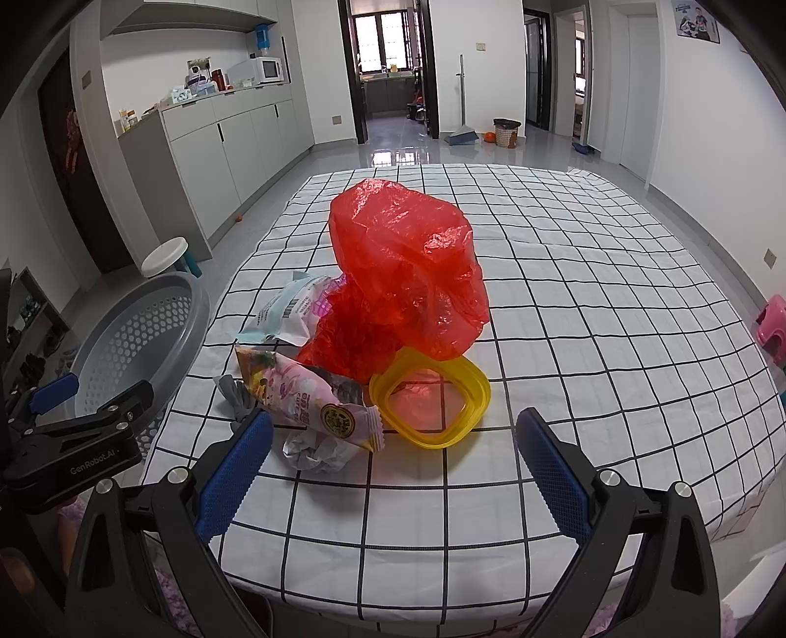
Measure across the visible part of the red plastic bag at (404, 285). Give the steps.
Physical span: about 10.8 cm
Endpoints: (387, 367), (424, 195)
Apparent span = sqrt((424 - 387)^2 + (367 - 195)^2) = 176 px
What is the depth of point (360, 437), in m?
0.142
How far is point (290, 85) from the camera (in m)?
1.835
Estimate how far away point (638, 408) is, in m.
0.175
